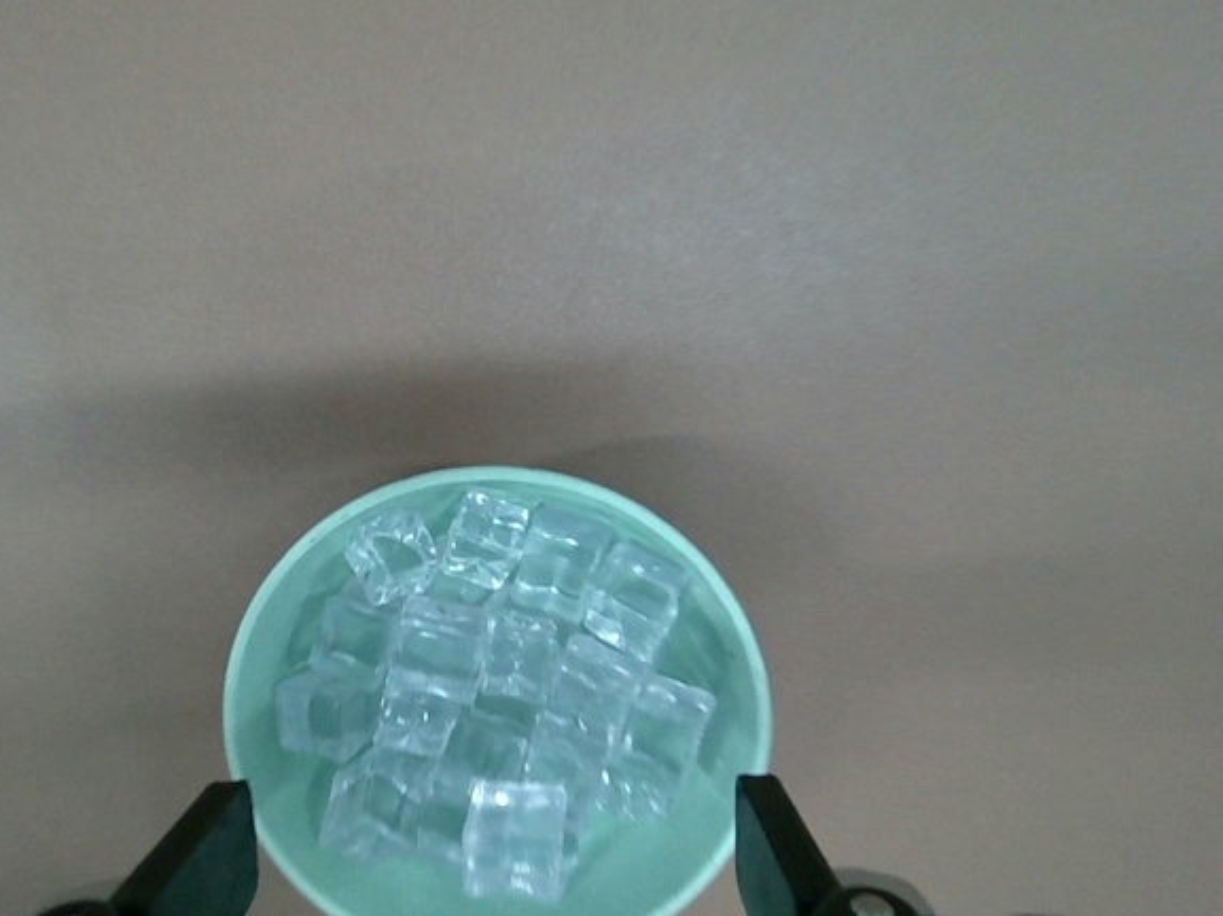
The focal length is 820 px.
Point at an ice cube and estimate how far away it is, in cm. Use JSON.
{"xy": [391, 554], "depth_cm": 21.6}
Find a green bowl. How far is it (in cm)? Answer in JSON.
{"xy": [641, 872], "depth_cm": 22.1}
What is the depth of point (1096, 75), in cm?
22.2
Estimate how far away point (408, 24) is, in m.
0.222
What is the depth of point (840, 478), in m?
0.245
